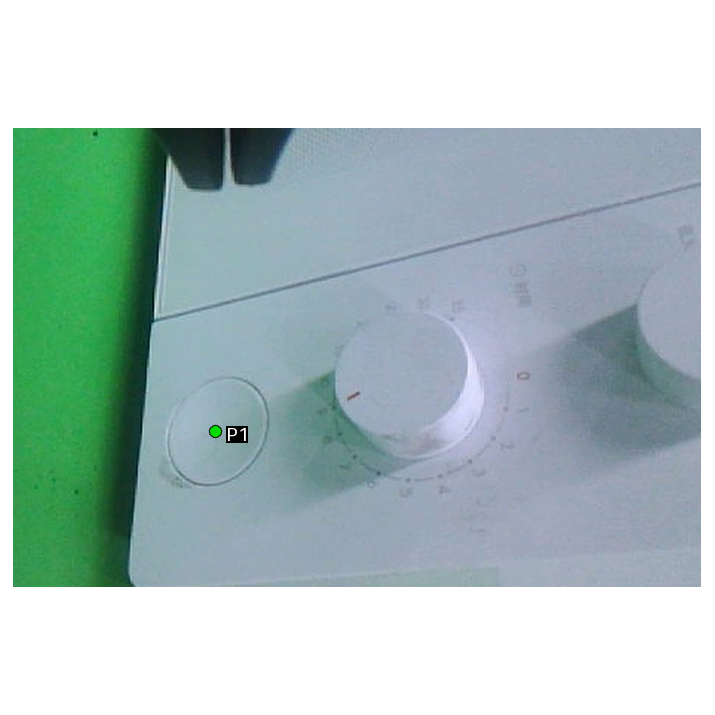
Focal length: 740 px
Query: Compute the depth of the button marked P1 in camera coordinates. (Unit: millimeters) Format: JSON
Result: {"answer_mm": 226}
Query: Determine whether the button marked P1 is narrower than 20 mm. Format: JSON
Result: {"answer": false}
